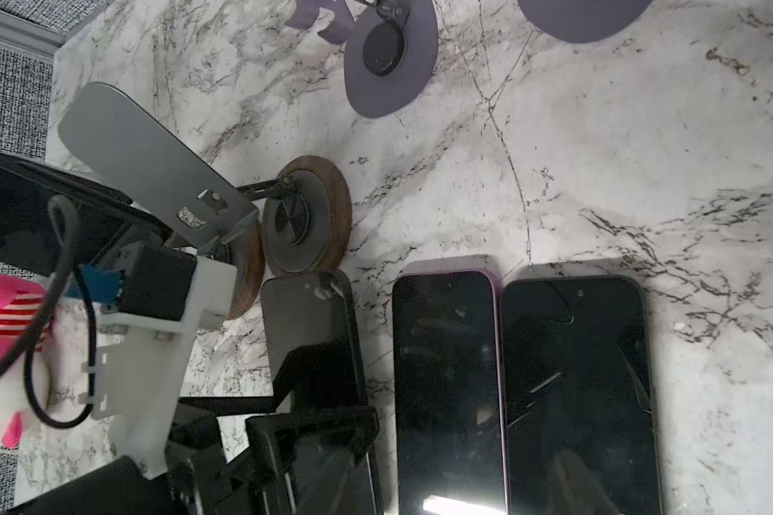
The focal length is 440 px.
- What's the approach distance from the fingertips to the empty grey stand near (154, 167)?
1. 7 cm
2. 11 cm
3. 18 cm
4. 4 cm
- 3
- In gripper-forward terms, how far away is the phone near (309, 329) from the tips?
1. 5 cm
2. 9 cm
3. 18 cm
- 3
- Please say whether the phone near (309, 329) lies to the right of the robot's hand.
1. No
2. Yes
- 1
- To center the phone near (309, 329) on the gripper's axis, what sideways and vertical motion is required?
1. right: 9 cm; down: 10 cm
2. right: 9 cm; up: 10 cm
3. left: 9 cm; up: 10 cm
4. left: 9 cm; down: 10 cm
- 4
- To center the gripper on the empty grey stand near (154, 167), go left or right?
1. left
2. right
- 1
